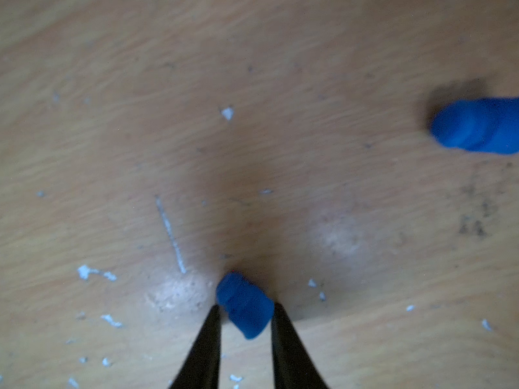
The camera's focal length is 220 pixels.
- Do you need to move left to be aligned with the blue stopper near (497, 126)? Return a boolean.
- False
